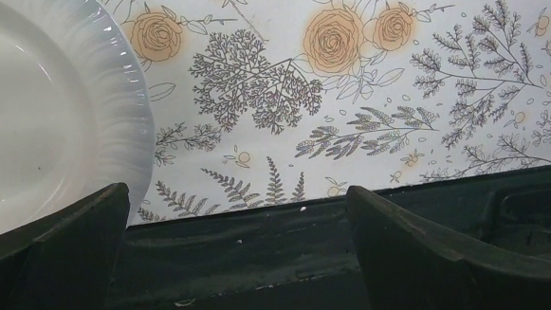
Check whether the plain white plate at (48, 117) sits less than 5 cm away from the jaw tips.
No.
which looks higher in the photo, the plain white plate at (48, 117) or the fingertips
The plain white plate at (48, 117).
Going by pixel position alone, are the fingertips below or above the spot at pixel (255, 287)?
Above.
